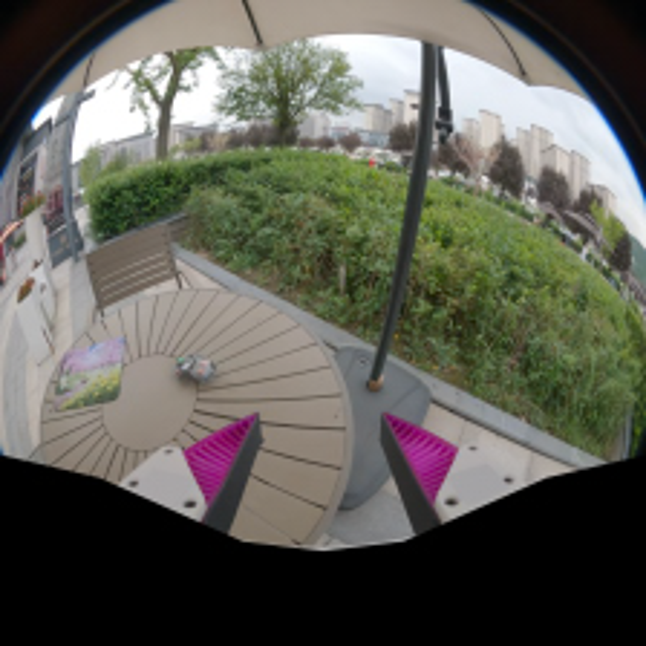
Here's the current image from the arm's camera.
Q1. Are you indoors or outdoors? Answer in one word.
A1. Outdoors

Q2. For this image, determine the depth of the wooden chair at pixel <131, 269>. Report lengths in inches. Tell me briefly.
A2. About 37.5 in from the camera.

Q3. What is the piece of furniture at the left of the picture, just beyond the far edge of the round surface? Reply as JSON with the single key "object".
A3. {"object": "slatted chair"}

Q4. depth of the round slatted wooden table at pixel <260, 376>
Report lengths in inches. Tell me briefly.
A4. Close to 19.5 in.

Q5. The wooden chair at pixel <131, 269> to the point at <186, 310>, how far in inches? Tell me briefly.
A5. approx 26.6 in

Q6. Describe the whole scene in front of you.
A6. My two magenta-lined gripper fingers are over a patio with a round slatted table, which holds a colourful flat picture and a small crumpled-looking item. A slatted chair stands beyond the table, and a dark pole rises from a base to the right of it, under a pale canopy. Behind are green bushes, trees and a row of tall buildings under a cloudy sky.

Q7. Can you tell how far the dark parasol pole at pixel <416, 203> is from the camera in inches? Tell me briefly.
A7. Close to 26.2 in.

